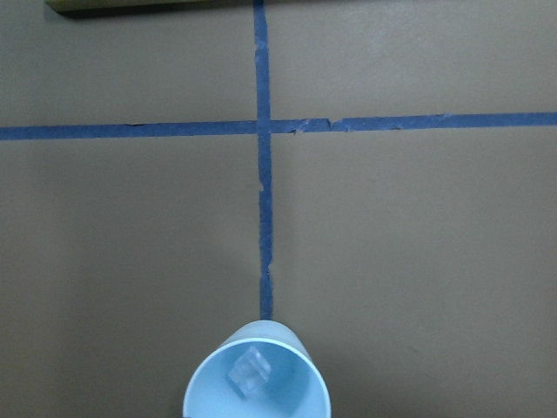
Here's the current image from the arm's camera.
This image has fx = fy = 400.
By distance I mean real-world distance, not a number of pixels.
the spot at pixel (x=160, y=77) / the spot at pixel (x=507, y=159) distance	0.263m.
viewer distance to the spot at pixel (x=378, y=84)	0.298m.
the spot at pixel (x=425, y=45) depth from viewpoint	0.298m.
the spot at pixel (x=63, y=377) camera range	0.293m.
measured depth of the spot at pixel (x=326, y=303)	0.293m.
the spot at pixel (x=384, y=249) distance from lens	0.294m.
